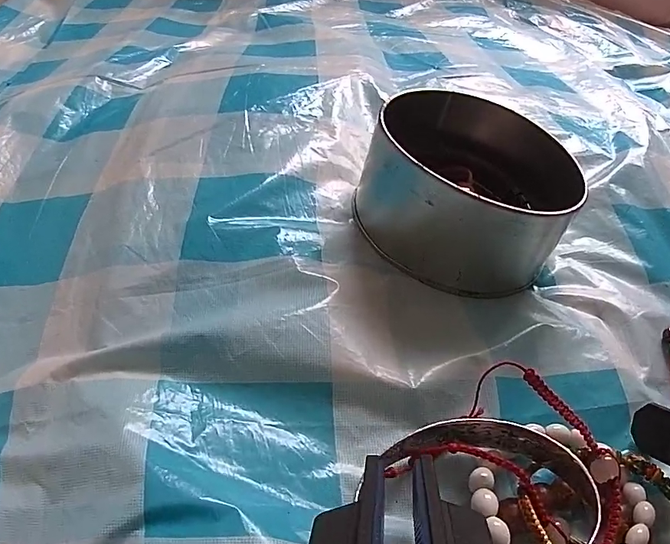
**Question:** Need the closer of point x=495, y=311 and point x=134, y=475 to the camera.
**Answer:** Point x=134, y=475

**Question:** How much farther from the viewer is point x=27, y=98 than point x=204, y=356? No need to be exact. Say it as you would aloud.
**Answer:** Eleven centimetres

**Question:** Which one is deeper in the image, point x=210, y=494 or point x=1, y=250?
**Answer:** Point x=1, y=250

